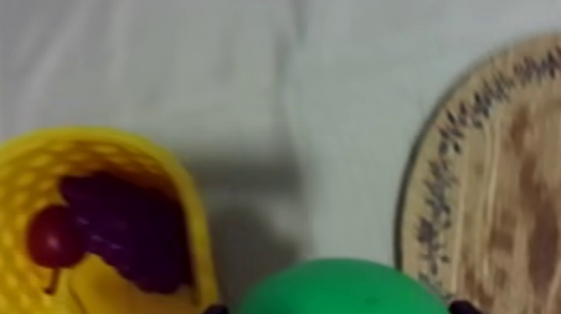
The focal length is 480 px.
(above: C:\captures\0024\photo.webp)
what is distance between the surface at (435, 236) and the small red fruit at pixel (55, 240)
About 27.9 centimetres.
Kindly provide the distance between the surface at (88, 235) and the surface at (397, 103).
About 24.5 centimetres.
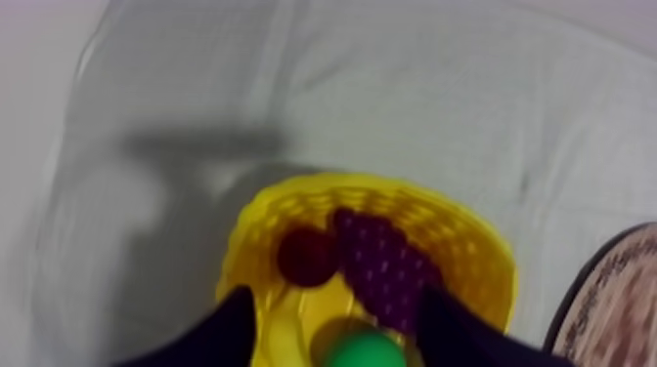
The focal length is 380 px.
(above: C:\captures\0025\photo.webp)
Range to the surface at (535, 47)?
About 38.0 centimetres.
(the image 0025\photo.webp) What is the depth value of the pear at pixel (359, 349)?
About 29.9 centimetres.
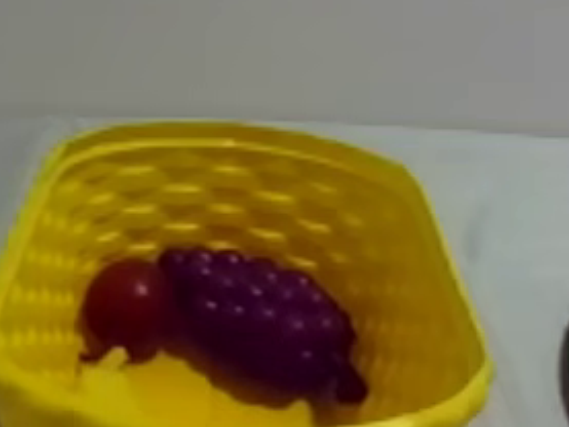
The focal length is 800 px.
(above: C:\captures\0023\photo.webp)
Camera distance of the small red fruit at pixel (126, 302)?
About 39.8 centimetres.
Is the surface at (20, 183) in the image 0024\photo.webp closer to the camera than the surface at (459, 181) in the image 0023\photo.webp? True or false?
True.
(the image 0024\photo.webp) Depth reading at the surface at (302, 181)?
About 34.7 centimetres.
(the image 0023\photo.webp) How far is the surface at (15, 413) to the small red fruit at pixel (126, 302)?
About 14.0 centimetres.
